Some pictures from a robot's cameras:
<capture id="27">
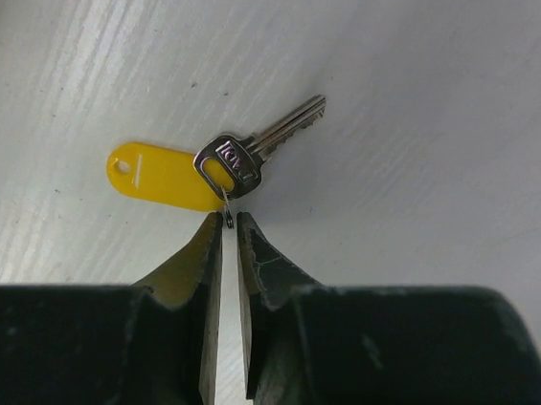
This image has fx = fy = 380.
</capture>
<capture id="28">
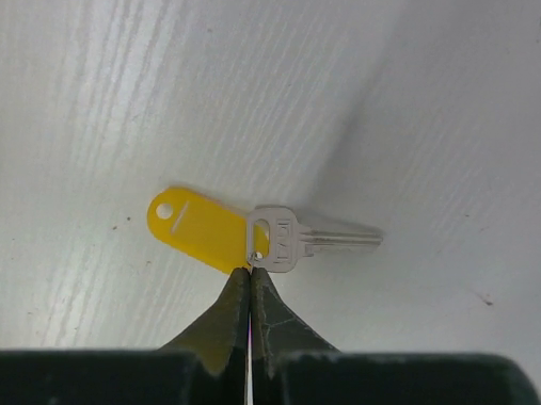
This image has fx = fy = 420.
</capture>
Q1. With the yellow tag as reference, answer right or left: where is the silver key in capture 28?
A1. Right.

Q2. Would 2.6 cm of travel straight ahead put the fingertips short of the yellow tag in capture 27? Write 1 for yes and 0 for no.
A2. 0

